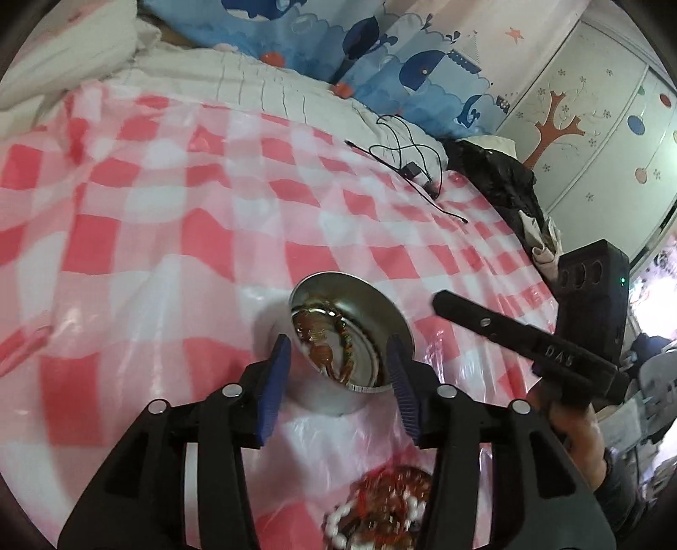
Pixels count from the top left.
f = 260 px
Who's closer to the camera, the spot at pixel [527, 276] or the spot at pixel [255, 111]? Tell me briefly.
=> Closer: the spot at pixel [255, 111]
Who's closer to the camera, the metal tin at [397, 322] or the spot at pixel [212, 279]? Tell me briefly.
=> The closer one is the spot at pixel [212, 279].
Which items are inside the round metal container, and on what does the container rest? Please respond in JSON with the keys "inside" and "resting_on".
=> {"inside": "brown beads", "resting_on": "red and white checked sheet"}
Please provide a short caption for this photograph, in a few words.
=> Gripper approaching a metal container of beads
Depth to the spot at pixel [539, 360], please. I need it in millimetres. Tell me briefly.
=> Somewhere near 105 mm.
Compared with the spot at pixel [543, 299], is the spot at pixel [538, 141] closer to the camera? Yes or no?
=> No.
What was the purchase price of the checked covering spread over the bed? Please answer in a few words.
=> The photo cannot show its price.
